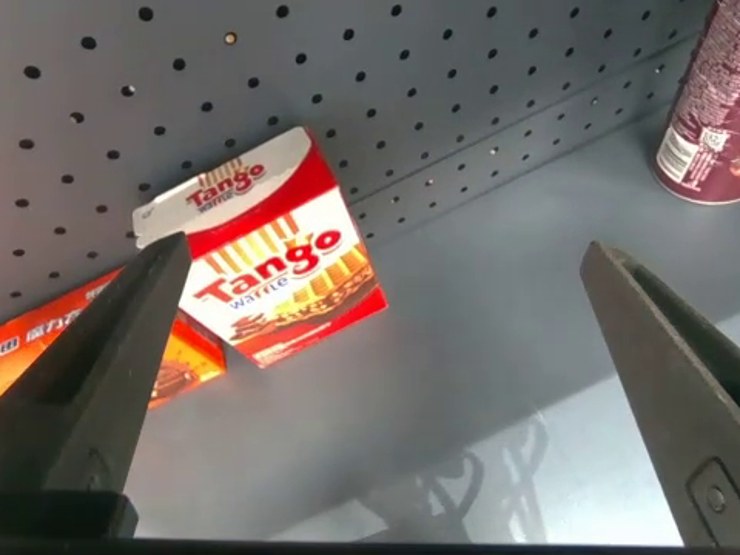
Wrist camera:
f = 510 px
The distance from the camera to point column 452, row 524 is twenty-eight centimetres.
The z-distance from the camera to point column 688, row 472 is nine centimetres.
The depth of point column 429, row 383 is thirty-two centimetres.
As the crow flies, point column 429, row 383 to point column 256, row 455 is twelve centimetres.
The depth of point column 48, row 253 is twenty-six centimetres.
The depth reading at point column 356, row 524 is twenty-nine centimetres.
